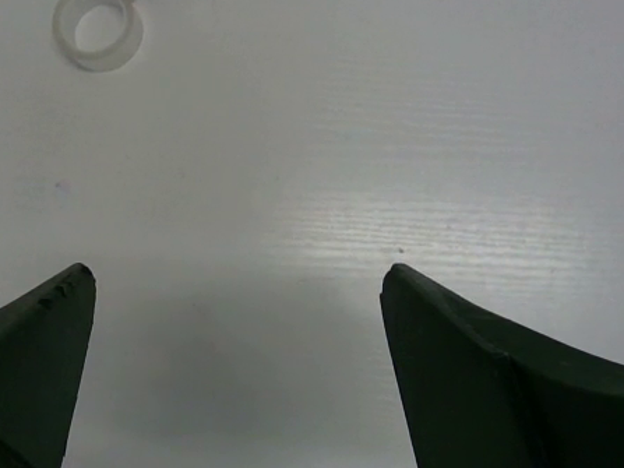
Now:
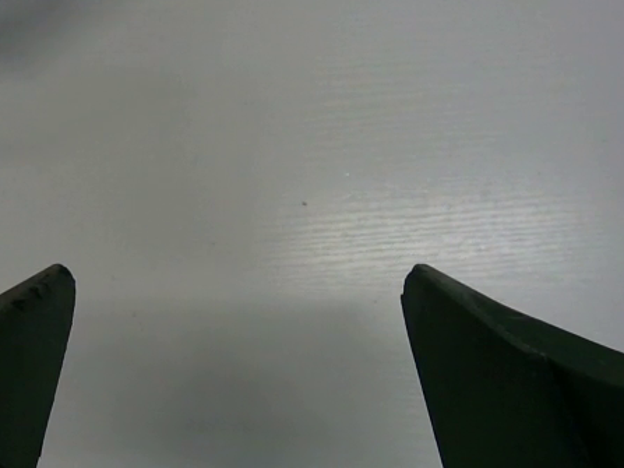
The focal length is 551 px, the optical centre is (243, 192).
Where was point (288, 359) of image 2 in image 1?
[372, 413]
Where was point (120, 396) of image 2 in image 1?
[193, 431]
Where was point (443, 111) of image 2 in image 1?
[559, 171]
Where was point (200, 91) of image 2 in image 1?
[301, 120]
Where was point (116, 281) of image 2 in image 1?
[197, 311]
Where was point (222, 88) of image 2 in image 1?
[325, 119]
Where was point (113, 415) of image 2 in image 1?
[184, 450]
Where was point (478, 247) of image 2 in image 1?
[583, 320]
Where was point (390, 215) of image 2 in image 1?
[493, 275]
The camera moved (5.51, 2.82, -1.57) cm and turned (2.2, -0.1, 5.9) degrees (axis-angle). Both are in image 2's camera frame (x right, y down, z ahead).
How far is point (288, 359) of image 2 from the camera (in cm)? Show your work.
Match in image 1: (372, 413)
Lens distortion: small
Without the rotation = (372, 413) rotated by (-2.2, 0.1, -5.9) degrees = (399, 423)
Shift in x = 399 - 288 = 111 px
Pixels from centre = 399 - 243 = 156 px
Depth = (focal length × move right - pixels from centre × move ahead) / shift = (551 × 5.51 - 156 × (-1.57)) / 111 = (3036.01 - (-244.92)) / 111 = 3280.93 / 111 = 29.6 cm
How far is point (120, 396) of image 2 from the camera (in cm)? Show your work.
Match in image 1: (193, 431)
Lens distortion: small
Without the rotation = (193, 431) rotated by (-2.2, 0.1, -5.9) degrees = (219, 460)
Shift in x = 219 - 120 = 99 px
Pixels from centre = 219 - 243 = -24 px
Depth = (focal length × move right - pixels from centre × move ahead) / shift = (551 × 5.51 - (-24) × (-1.57)) / 99 = (3036.01 - 37.68) / 99 = 2998.33 / 99 = 30.3 cm
